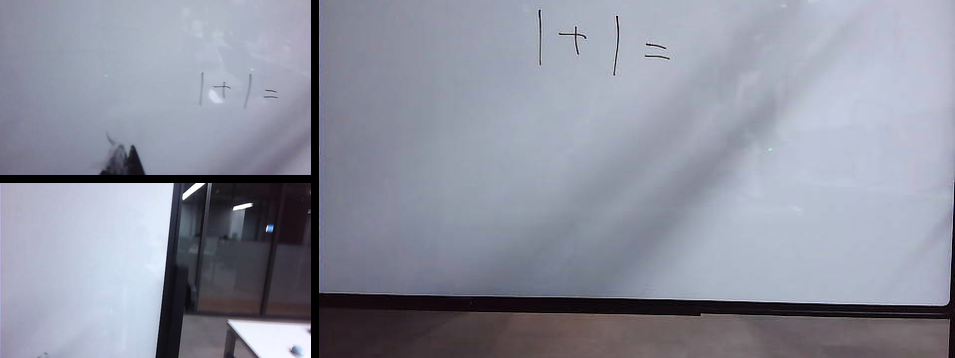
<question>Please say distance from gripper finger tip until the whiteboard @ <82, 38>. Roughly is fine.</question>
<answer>Approx. 33 centimetres.</answer>
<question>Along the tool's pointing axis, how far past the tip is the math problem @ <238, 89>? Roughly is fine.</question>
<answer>Approx. 31 centimetres.</answer>
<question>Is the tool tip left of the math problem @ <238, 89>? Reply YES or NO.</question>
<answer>YES.</answer>
